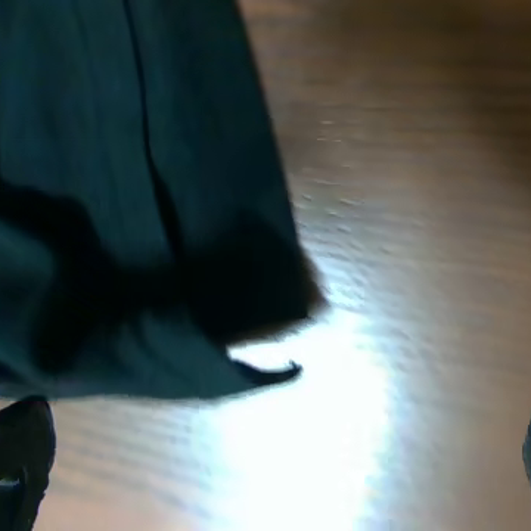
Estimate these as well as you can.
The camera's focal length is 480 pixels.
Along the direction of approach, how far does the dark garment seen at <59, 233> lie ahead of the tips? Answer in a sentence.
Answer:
Along where the gripper points, the separation between its tips and the dark garment seen at <59, 233> is 2.7 inches.
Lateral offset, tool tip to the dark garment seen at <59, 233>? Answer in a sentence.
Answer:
To be in line with the dark garment seen at <59, 233>, the fingertips should slide 2.8 inches to the left.
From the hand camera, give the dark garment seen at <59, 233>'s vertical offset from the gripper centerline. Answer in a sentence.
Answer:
Aligning the fingers with the dark garment seen at <59, 233>, as seen in the wrist camera, takes a vertical move of 0.7 inches up.
